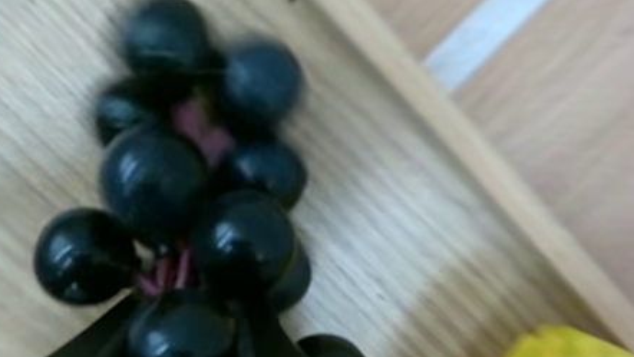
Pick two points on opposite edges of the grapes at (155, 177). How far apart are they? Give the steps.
True span: about 1.9 cm
Edge pixels: (119, 217), (189, 143)
Span in pixels = sqrt((189 - 119)^2 + (217 - 143)^2) = 102 px
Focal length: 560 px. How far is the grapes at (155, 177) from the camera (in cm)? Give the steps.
Depth = focal length * true span / span in pixels = 560 * 1.9 / 102 = 10.4 cm
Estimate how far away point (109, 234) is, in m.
0.109
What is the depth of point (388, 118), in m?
0.141
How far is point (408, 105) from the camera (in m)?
0.140
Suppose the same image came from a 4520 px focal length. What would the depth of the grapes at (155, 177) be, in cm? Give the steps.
Depth = focal length * true span / span in pixels = 4520 * 1.9 / 102 = 84.2 cm
